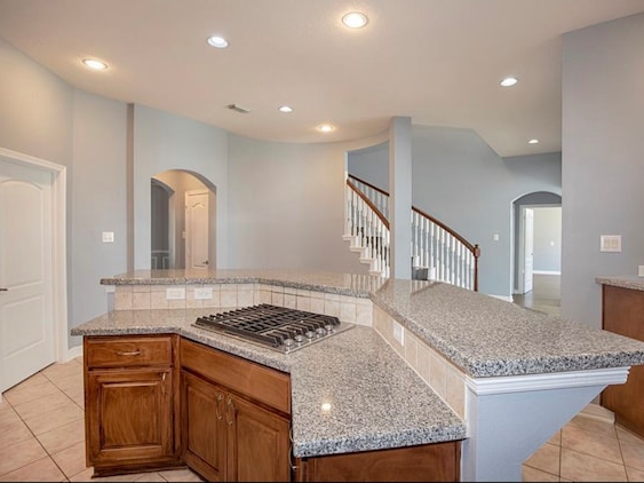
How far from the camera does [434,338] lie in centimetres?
101

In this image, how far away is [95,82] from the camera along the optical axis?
3587 millimetres

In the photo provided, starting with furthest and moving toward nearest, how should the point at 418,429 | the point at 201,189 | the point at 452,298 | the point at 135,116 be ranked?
the point at 201,189
the point at 135,116
the point at 452,298
the point at 418,429

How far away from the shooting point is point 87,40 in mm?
2793

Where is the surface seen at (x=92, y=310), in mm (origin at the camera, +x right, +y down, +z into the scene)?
(-2429, 733, 3841)

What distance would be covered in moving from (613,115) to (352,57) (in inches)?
76.2

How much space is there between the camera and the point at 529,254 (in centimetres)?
819

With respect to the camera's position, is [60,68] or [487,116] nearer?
[60,68]

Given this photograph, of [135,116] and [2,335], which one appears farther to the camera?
[135,116]

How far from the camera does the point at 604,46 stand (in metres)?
2.39

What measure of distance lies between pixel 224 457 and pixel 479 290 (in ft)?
20.0

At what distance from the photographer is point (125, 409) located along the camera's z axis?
1812 mm

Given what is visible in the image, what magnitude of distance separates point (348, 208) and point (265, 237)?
4.53ft

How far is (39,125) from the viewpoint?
10.7ft

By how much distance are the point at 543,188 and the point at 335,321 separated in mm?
6296

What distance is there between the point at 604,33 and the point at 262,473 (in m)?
3.35

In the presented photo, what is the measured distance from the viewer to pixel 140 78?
11.3 ft

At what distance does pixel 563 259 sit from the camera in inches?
100.0

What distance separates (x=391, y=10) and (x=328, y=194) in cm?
335

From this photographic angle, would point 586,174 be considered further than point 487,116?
No

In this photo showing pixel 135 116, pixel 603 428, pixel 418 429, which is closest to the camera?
pixel 418 429

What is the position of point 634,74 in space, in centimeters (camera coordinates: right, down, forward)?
(207, -110, 229)

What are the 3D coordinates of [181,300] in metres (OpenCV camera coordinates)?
(-0.89, 0.37, 2.28)
